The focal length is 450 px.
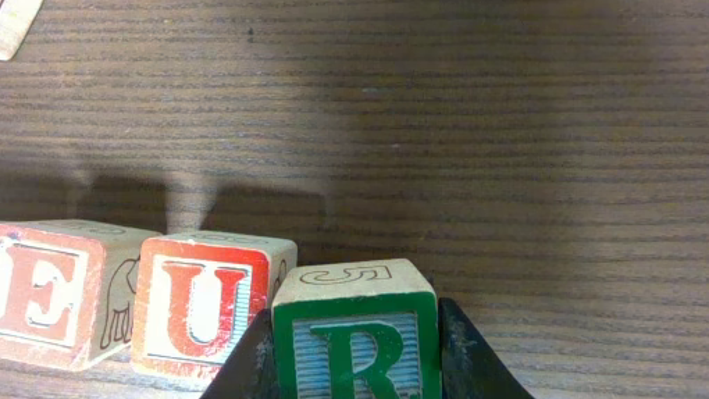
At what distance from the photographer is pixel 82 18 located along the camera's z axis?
13.3 centimetres

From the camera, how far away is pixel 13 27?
0.13 meters

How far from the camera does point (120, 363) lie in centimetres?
13.0

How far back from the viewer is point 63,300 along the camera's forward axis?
101 millimetres

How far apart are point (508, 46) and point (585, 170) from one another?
0.131ft

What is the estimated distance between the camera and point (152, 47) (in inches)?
5.17

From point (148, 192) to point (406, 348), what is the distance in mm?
90

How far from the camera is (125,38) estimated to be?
0.13 meters

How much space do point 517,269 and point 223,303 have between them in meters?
0.08

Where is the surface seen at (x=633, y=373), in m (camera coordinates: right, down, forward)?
(0.074, 0.046, 0.121)

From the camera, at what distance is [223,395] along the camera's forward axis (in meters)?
0.06

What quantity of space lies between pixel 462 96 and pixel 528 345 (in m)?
0.07

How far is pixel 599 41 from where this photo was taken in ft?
0.40

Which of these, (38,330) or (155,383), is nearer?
(38,330)

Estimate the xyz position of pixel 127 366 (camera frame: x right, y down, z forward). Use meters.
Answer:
(-0.066, 0.048, 0.130)

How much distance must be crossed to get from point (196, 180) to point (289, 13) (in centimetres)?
5.5

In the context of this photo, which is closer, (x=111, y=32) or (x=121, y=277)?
(x=121, y=277)

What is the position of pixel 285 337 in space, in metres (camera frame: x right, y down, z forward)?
(-0.012, 0.024, 0.081)

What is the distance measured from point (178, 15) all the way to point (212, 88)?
0.081 feet

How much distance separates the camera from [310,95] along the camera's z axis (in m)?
0.13

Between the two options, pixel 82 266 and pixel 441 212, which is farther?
pixel 441 212
